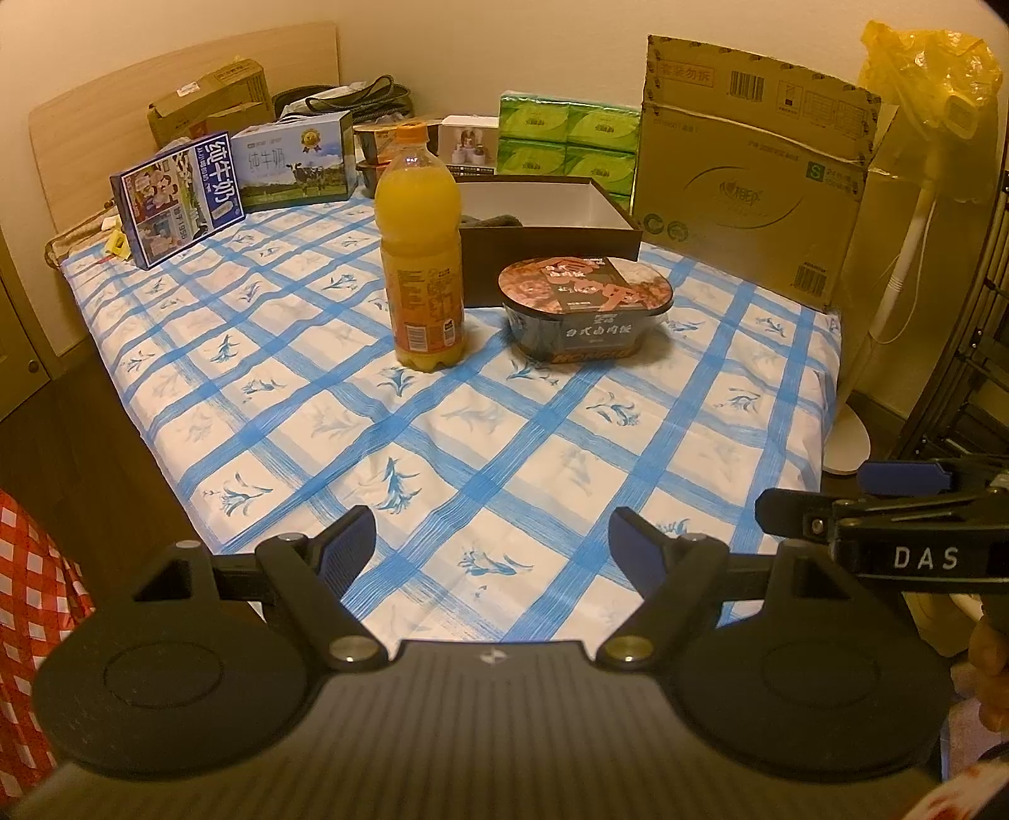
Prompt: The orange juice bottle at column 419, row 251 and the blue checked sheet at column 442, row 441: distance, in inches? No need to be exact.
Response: Around 7 in

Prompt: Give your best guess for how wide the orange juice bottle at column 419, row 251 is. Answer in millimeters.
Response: Around 83 mm

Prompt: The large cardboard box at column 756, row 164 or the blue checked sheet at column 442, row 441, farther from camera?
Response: The large cardboard box

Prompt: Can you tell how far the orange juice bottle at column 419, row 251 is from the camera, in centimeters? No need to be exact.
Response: Around 45 cm

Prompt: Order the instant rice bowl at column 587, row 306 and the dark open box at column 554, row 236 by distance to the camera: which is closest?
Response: The instant rice bowl

